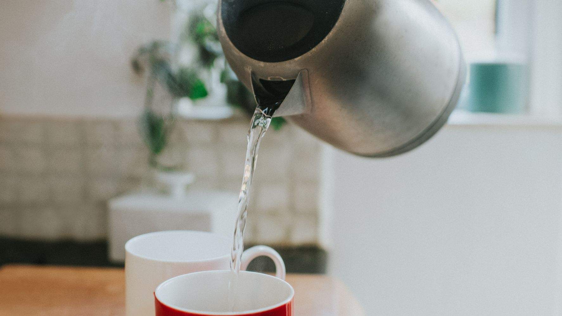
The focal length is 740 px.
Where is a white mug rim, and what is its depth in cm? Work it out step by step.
Pixel: (167, 260)
Opposite edges: (124, 246), (228, 254)
Size in the image = √((228 - 124)² + (254 - 246)²) = 104 px
True size ≈ 7.5 cm
Distance from the camera = focal length × true size / size in the image = 740 × 7.5 / 104 = 53.4 cm
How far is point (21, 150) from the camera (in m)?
1.042
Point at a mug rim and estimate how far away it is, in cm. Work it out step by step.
Pixel: (225, 312)
Opposite edges: (154, 294), (293, 296)
Size in the image = √((293 - 154)² + (296 - 294)²) = 139 px
True size ≈ 8.7 cm
Distance from the camera = focal length × true size / size in the image = 740 × 8.7 / 139 = 46.3 cm
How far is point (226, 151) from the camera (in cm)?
116.0
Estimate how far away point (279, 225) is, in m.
1.150
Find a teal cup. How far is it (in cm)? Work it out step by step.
Pixel: (495, 88)
Opposite edges: (462, 94), (526, 82)
Size in the image = √((526 - 462)² + (94 - 82)²) = 65 px
True size ≈ 10.3 cm
Distance from the camera = focal length × true size / size in the image = 740 × 10.3 / 65 = 117.3 cm
